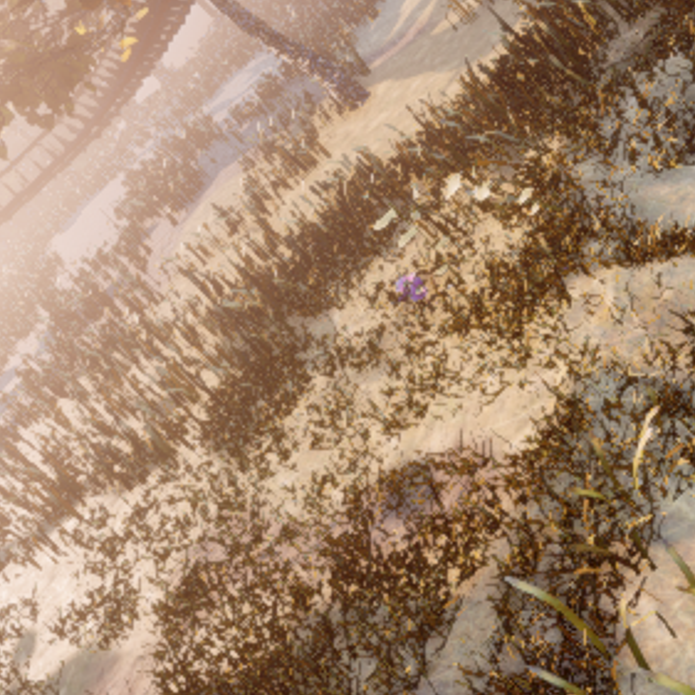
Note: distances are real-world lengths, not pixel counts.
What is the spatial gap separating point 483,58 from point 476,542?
48.2 feet

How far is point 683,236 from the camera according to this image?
1050cm

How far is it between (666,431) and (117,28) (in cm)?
2032

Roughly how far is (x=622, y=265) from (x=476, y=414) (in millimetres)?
2636

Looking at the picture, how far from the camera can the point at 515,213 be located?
549 inches

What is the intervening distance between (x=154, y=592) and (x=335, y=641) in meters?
4.57

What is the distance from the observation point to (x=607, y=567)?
817 centimetres

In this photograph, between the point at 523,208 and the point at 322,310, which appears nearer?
the point at 523,208

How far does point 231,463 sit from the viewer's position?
1447cm

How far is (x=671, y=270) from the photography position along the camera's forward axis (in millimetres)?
10019

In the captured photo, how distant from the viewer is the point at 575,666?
298 inches

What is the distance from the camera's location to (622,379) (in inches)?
382

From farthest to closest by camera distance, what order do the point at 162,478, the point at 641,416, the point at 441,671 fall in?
1. the point at 162,478
2. the point at 641,416
3. the point at 441,671

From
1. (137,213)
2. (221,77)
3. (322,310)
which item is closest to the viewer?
(322,310)

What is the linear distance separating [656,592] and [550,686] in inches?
51.0

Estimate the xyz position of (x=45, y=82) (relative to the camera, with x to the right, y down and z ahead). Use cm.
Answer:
(-855, -750, 2090)

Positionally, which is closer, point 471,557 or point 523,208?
point 471,557

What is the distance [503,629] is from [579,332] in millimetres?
3926

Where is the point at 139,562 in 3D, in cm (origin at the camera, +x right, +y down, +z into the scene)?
(-381, 384, 1405)

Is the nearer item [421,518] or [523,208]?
[421,518]

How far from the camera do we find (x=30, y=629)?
14.8 m

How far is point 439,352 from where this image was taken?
13.2 m

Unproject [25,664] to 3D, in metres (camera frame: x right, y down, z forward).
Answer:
(-5.86, 5.69, 13.88)
